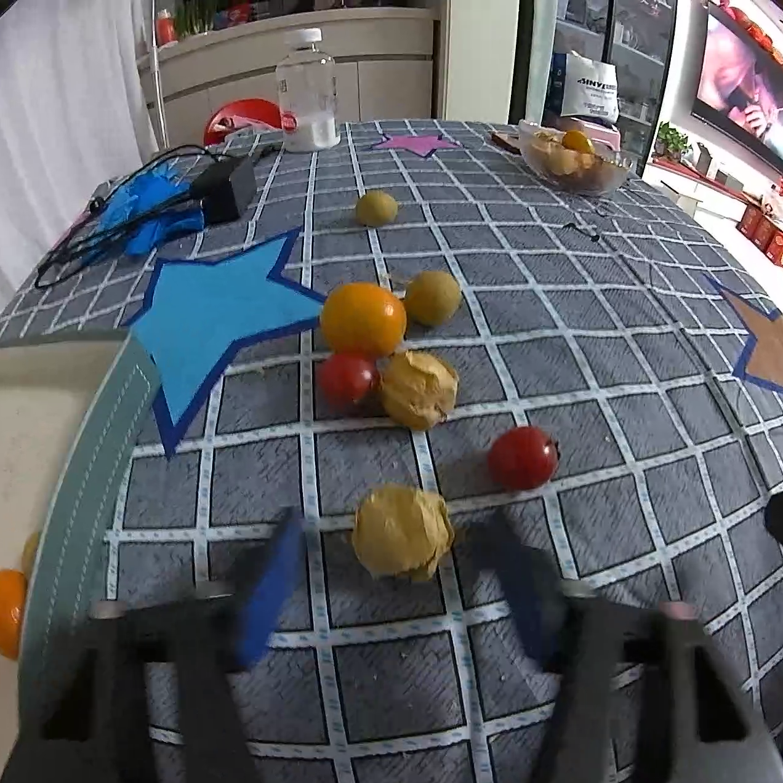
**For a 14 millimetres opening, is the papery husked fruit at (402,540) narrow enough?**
No.

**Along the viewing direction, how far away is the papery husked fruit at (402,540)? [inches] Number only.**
4.0

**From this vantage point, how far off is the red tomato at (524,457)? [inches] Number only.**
4.7

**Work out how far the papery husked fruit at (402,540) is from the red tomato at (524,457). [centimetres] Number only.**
5.0

